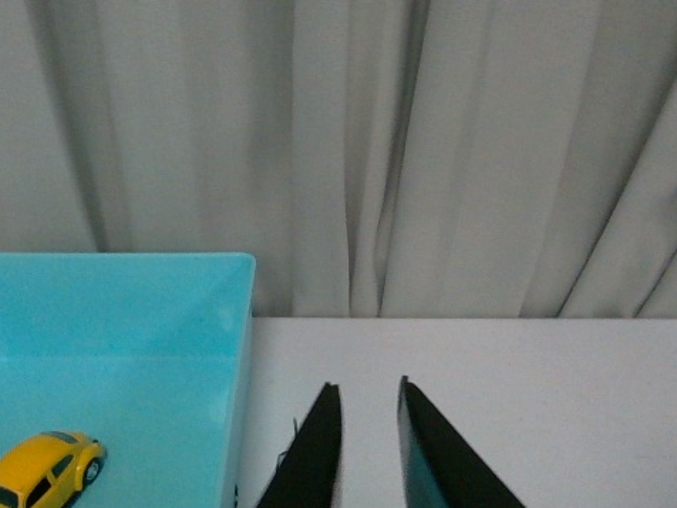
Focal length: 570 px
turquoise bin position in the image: [138, 343]
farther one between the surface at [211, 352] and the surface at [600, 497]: The surface at [211, 352]
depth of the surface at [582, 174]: 48.3 cm
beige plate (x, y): No beige plate in view
